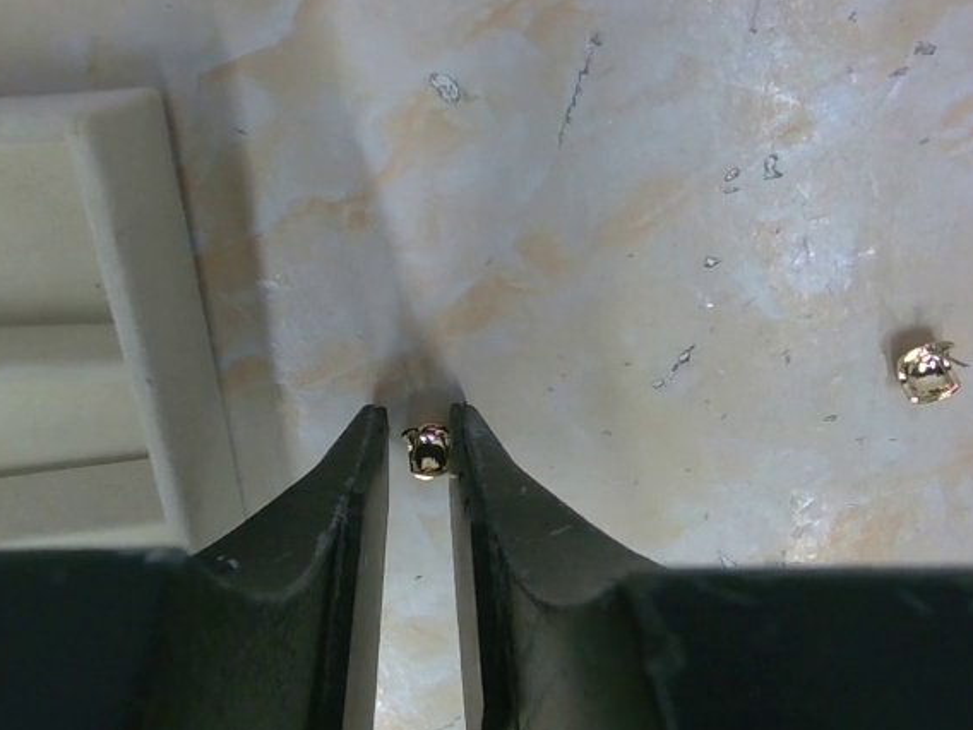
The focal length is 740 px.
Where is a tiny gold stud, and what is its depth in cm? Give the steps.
Location: (927, 379)
Edges: (902, 387), (955, 360)
Apparent span = √((955 − 902)² + (387 − 360)²) = 59 px
Actual span ≈ 1.1 cm
Depth = focal length × actual span / apparent span = 740 × 1.1 / 59 = 13.8 cm
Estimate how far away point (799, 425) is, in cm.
14.8
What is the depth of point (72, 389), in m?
0.15
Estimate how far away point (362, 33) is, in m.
0.12
